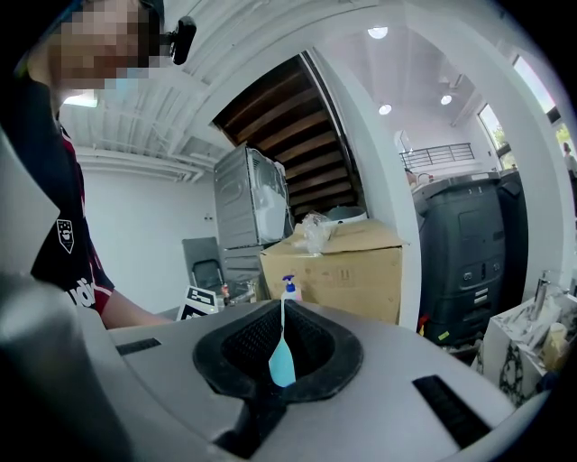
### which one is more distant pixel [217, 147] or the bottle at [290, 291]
pixel [217, 147]

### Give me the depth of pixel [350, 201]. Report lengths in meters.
2.237 meters

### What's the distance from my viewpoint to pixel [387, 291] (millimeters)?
328 millimeters

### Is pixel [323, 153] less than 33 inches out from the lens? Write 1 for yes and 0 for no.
0

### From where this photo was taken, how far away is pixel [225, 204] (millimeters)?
1123 millimeters

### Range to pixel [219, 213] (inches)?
46.5 inches

